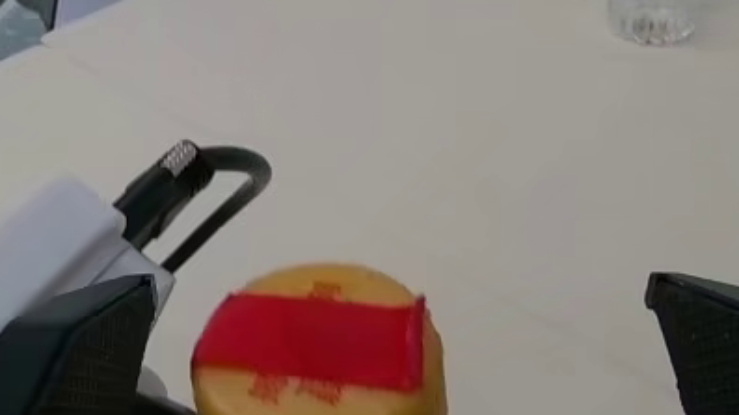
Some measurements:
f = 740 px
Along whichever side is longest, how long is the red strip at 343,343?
In real life, the red strip at 343,343 is about 2.7 cm long.
